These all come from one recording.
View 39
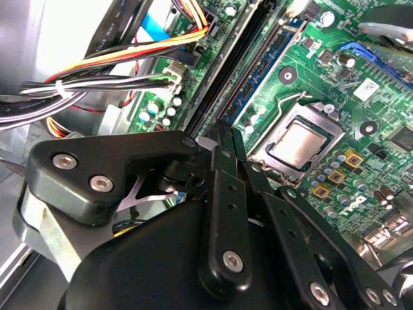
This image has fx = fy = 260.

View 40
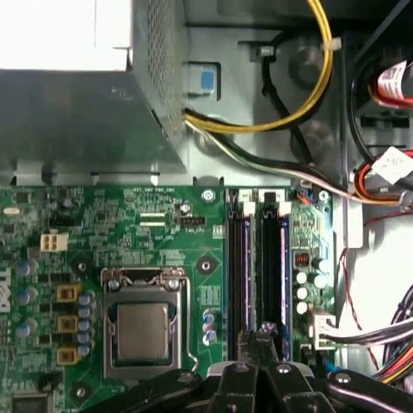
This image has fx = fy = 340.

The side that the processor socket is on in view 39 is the right.
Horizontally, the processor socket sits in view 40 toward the left.
